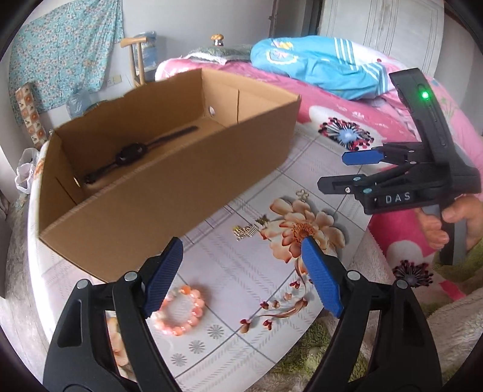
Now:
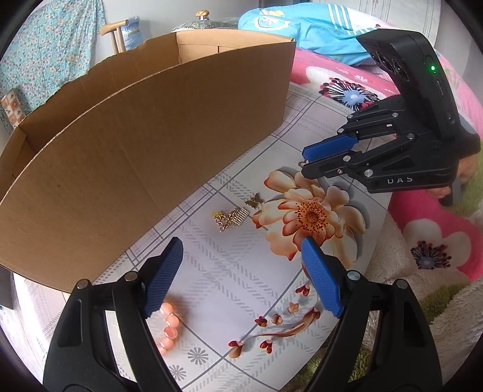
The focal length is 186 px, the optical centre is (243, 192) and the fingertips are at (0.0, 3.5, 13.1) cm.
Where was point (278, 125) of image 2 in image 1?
[282, 161]
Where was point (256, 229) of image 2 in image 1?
[262, 240]
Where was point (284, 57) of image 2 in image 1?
[291, 111]
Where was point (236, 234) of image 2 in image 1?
[249, 242]
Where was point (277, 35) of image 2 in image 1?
[288, 91]
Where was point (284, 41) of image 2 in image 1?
[293, 98]
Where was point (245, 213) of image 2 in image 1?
[255, 229]
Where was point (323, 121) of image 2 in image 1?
[319, 159]
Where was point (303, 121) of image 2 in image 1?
[303, 159]
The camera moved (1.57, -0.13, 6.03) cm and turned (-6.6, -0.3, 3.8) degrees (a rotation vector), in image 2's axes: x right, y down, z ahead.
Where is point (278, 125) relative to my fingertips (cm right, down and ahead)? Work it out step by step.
In image 1: (282, 161)
Lens distortion: too large to triangulate
Depth: about 21.8 cm
Right of the camera: about 4.4 cm
Down from the camera: about -8.3 cm
Offset = (right, down, depth) - fingertips = (4.4, -8.3, 21.8) - (0.0, 3.5, 13.1) = (4.4, -11.8, 8.7) cm
Between the fingers? no
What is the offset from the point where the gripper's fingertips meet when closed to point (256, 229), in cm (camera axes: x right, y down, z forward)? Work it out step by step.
In image 1: (262, 240)
Lens distortion: too large to triangulate
Depth: about 14.9 cm
Right of the camera = (x - centre x) * depth / focal length = (256 - 243) * 14.9 / 186 = 1.0 cm
Down from the camera = (y - centre y) * depth / focal length = (229 - 192) * 14.9 / 186 = 3.0 cm
Offset = (right, down, depth) - fingertips = (1.0, 3.0, 14.9) - (0.0, 3.5, 13.1) = (1.0, -0.5, 1.8) cm
Between the fingers? no
